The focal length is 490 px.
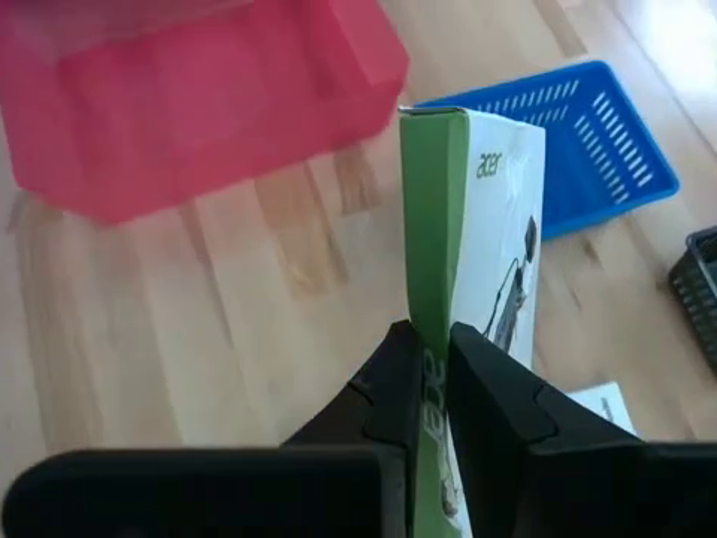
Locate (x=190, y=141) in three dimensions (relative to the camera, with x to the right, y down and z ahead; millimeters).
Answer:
(-126, -97, 377)

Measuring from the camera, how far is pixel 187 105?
15.27 inches

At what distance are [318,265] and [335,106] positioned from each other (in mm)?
107

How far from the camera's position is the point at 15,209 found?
361 millimetres

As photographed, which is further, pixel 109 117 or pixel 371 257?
pixel 109 117

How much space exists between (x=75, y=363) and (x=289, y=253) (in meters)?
0.153

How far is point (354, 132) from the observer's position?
0.362m

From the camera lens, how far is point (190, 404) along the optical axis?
31.5 cm

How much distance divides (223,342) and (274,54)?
23.7 cm

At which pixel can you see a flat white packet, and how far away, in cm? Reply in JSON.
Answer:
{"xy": [475, 224], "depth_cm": 10.5}

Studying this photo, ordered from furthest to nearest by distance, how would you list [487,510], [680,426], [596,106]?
1. [596,106]
2. [680,426]
3. [487,510]

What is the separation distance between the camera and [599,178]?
35.4 cm

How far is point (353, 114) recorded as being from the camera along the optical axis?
34.0cm

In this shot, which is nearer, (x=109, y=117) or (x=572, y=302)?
(x=572, y=302)

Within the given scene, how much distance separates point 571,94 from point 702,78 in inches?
5.85

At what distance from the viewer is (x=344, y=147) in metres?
0.375

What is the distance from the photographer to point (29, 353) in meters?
0.328

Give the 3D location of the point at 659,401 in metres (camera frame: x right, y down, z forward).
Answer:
(0.201, 0.088, 0.309)
